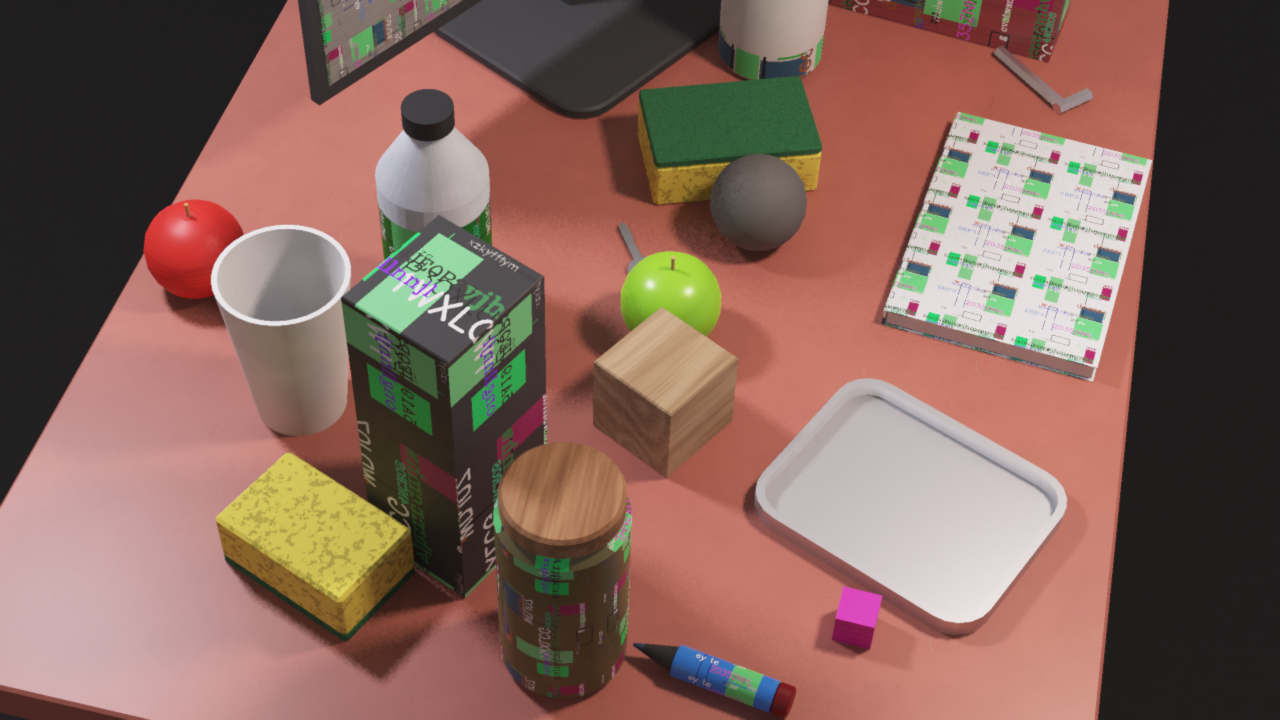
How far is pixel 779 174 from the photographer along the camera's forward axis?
1234 millimetres

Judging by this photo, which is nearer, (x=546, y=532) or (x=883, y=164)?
(x=546, y=532)

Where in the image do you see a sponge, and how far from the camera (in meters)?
(723, 133), 1.286 meters

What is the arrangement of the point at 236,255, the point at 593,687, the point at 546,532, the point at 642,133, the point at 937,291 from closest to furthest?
the point at 546,532 → the point at 593,687 → the point at 236,255 → the point at 937,291 → the point at 642,133

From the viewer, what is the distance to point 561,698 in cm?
105.1

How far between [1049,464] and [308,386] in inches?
17.25

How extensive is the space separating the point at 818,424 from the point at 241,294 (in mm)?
347

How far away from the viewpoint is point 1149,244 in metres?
2.540

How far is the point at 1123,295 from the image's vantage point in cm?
125.6

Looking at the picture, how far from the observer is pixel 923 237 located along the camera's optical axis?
1.265 m

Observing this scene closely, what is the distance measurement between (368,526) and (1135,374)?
4.999 feet

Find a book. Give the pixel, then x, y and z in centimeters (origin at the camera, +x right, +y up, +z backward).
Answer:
[1020, 246], at (24.5, 7.3, -126.2)

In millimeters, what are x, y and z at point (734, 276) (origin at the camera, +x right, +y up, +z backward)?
(61, 54, -1258)

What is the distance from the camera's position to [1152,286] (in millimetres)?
2491

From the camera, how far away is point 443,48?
139.6 cm

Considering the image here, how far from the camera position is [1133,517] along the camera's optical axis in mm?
2251

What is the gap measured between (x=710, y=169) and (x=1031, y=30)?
27.8 centimetres

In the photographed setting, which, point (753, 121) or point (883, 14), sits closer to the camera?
point (753, 121)

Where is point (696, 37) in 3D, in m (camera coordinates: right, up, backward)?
(0.040, 0.230, -1.397)
